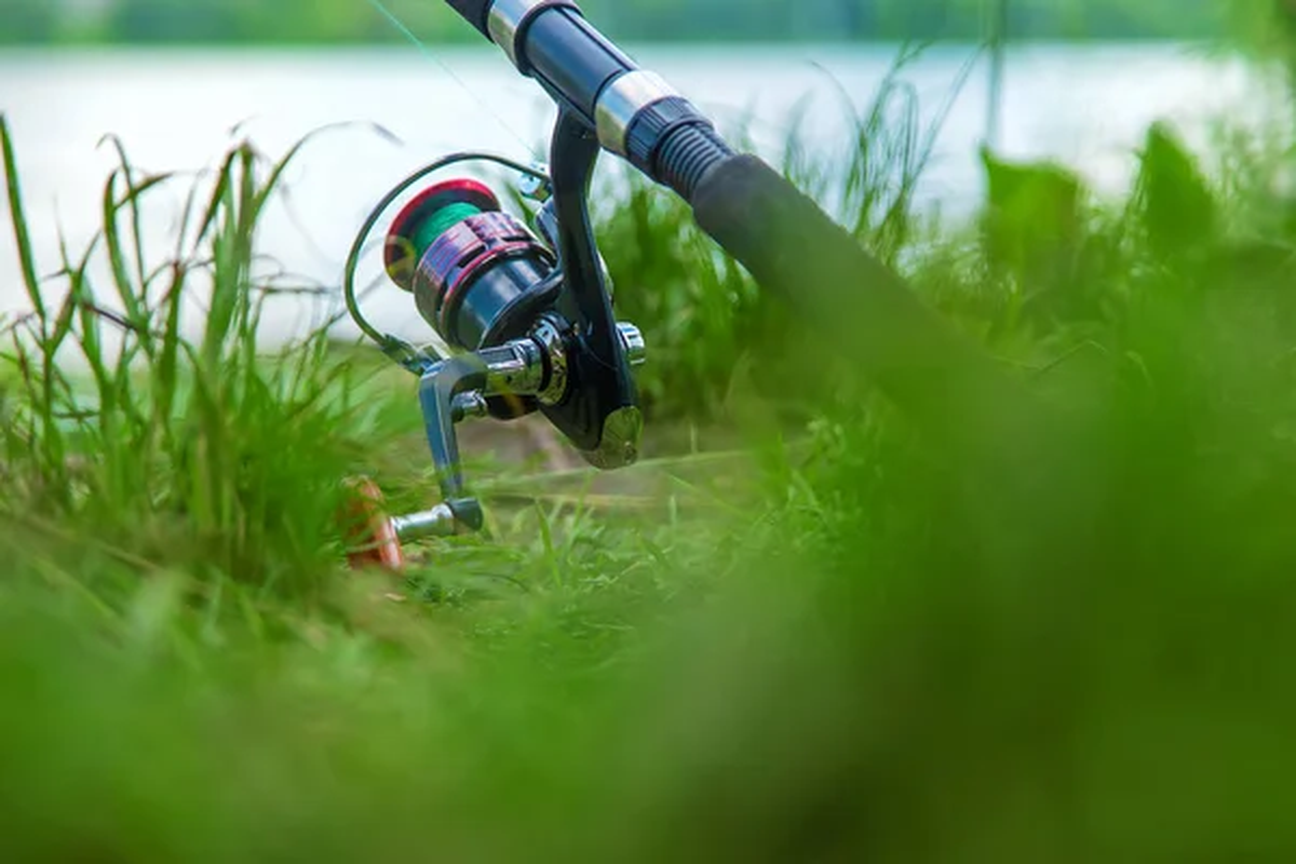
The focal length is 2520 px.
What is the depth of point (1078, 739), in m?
0.491
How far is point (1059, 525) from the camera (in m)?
0.508
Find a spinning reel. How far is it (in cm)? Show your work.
Location: (500, 329)
Endpoints: (461, 532), (564, 113)
Apparent span = sqrt((564 - 461)^2 + (532 - 113)^2) = 431 px
True span ≈ 13.8 cm
Depth = focal length * true span / apparent span = 2520 * 13.8 / 431 = 80.7 cm
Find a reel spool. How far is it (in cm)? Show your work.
Location: (469, 264)
Endpoints: (411, 201), (528, 327)
Apparent span = sqrt((528 - 411)^2 + (327 - 201)^2) = 172 px
True span ≈ 5.7 cm
Depth = focal length * true span / apparent span = 2520 * 5.7 / 172 = 83.5 cm
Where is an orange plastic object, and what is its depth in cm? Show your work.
Location: (370, 530)
Endpoints: (357, 478), (383, 569)
Apparent span = sqrt((383 - 357)^2 + (569 - 478)^2) = 95 px
True span ≈ 2.8 cm
Depth = focal length * true span / apparent span = 2520 * 2.8 / 95 = 74.3 cm
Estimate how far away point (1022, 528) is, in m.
0.509
